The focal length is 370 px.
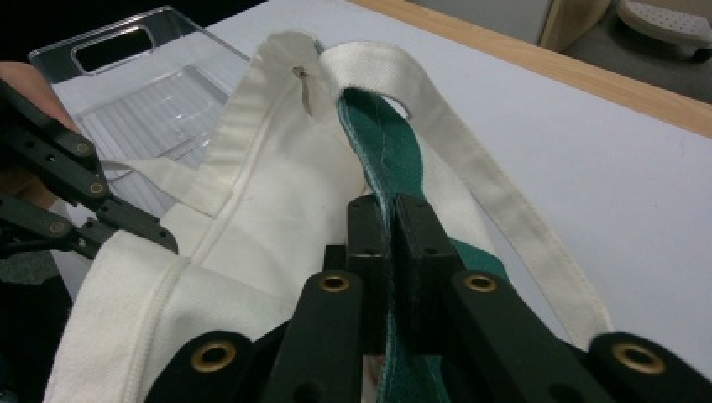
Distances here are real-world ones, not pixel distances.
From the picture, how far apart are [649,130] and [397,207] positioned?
375 mm

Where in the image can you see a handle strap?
(469, 158)

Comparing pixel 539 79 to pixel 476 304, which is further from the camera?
pixel 539 79

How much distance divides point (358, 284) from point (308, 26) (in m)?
0.552

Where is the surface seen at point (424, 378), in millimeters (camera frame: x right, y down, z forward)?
(15, 39, 79)

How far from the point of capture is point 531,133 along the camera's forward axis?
0.357 meters

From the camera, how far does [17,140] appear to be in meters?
0.162

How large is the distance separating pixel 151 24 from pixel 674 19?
1883 mm

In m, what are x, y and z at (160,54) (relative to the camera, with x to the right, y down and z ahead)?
(-0.253, -0.190, 0.470)

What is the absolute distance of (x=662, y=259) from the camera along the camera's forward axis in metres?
0.261

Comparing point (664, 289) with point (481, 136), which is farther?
point (481, 136)

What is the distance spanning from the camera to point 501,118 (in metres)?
0.373

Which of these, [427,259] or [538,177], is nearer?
[427,259]

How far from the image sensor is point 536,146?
0.344m

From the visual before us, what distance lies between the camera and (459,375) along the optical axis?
6.5 centimetres

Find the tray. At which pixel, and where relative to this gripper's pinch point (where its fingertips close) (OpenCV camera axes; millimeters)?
[143, 93], offset (-273, -141, 339)

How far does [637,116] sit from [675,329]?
22.6 cm

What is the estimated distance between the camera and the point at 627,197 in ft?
0.979

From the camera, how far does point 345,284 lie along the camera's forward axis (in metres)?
0.070
